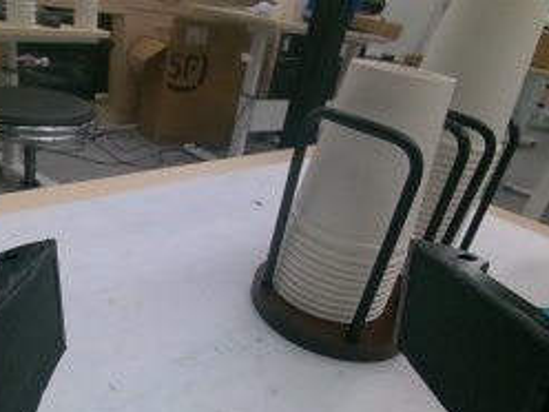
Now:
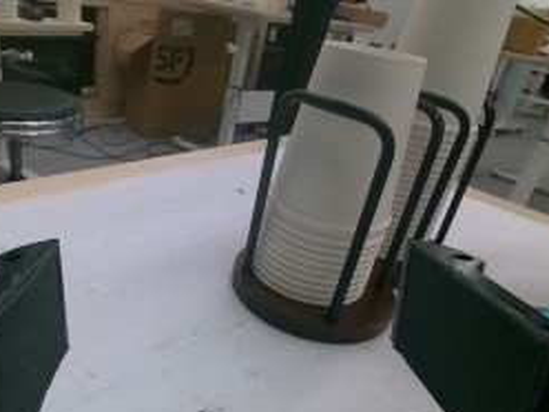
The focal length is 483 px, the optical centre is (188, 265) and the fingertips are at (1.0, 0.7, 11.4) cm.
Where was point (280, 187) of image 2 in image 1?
[302, 202]
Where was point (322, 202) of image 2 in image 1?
[345, 219]
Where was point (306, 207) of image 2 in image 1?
[329, 223]
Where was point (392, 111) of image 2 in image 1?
[420, 131]
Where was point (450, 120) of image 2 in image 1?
[476, 140]
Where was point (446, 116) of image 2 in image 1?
[472, 135]
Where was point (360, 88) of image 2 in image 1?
[387, 107]
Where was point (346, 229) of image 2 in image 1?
[370, 247]
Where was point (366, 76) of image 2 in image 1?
[394, 95]
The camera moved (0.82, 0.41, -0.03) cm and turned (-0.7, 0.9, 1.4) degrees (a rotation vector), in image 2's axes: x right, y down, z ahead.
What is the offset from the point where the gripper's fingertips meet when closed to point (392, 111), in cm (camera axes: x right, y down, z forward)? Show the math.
Same point in image 1: (420, 131)
Lens distortion: small
Without the rotation = (420, 131) rotated by (0.7, -0.9, -1.4) degrees = (408, 120)
Shift in x = 408 − 392 = 16 px
Pixels from centre = 408 − 188 = 220 px
Depth = (focal length × move right − pixels from centre × move ahead) / shift = (483 × 0.82 − 220 × (-0.03)) / 16 = (396.06 − (-6.6)) / 16 = 402.66 / 16 = 25.2 cm
Right of the camera ≈ 10.8 cm
Down from the camera ≈ -8.1 cm
Offset = (right, down, depth) − fingertips = (10.8, -8.1, 25.2) − (1.0, 0.7, 11.4) = (9.8, -8.8, 13.8) cm
Between the fingers? no
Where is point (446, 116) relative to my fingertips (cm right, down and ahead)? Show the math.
Same point in image 1: (472, 135)
Lens distortion: small, but the parallax is too slight for a reliable depth
Depth ≈ 30.4 cm
Right of the camera ≈ 16.4 cm
Down from the camera ≈ -9.5 cm
Offset = (right, down, depth) − fingertips = (16.4, -9.5, 30.4) − (1.0, 0.7, 11.4) = (15.4, -10.2, 19.0) cm
Between the fingers? no
